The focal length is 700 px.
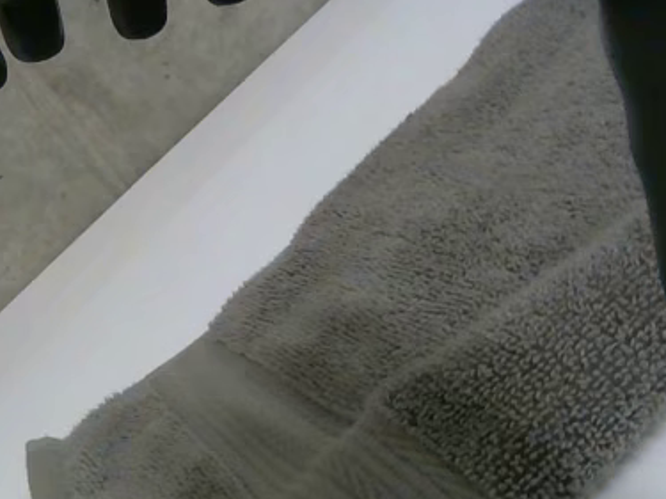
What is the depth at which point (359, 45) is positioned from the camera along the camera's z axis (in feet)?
2.070

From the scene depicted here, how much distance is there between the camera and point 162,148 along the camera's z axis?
679 mm

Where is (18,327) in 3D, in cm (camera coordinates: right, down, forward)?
(-25.4, 6.3, 53.7)

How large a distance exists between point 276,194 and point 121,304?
13.2cm

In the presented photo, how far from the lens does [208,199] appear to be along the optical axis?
535 mm

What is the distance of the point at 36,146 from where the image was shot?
60.5 centimetres

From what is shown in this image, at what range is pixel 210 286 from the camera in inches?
17.00

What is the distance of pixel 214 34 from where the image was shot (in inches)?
27.78

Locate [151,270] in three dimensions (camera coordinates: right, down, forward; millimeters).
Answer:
(-129, 15, 486)

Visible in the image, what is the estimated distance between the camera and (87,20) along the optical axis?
626 millimetres

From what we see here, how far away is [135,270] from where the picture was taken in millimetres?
498

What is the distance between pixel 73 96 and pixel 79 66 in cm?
2.9

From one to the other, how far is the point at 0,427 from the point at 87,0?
402 millimetres

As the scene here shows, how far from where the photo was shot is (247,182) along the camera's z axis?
52.7 centimetres

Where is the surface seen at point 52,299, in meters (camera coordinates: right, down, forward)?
(-0.227, 0.040, 0.540)

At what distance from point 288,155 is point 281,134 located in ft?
0.143
